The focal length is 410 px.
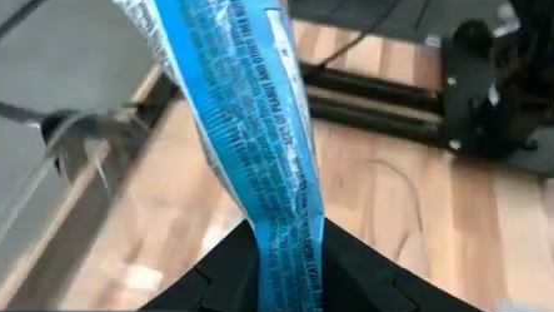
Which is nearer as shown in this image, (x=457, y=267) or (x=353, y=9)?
(x=457, y=267)

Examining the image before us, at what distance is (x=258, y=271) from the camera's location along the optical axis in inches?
3.38

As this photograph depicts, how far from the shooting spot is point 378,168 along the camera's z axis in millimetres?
428

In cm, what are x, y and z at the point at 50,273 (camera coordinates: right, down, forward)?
(-18.1, 9.4, 30.8)

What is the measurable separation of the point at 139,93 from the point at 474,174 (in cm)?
37.0

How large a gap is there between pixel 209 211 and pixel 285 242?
294mm

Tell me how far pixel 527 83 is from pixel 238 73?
1.259 feet

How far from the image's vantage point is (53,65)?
1.692 meters

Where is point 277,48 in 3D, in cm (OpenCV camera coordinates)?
(0.0, -2.3, 8.7)

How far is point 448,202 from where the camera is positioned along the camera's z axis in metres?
0.407

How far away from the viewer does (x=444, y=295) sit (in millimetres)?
66

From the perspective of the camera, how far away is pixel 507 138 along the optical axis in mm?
427

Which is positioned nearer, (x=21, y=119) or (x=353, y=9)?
(x=21, y=119)

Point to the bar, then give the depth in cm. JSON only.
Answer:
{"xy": [236, 100], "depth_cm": 8.5}

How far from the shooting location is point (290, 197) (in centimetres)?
8.7

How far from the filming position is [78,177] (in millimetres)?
360

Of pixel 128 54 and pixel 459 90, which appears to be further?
pixel 128 54
